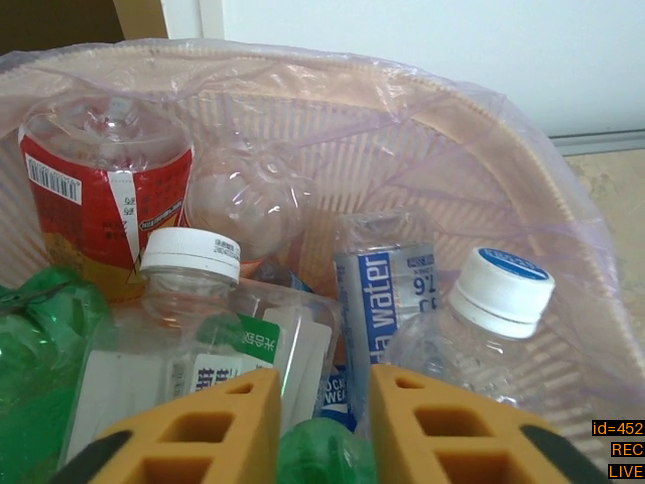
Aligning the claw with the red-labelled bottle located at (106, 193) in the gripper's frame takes 8.2 centimetres left and 2.2 centimetres up.
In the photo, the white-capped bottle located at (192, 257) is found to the left of the gripper.
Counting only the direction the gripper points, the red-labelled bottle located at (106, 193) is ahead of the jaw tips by 7.2 centimetres.
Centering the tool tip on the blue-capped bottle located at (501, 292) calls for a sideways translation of 6.1 centimetres right.
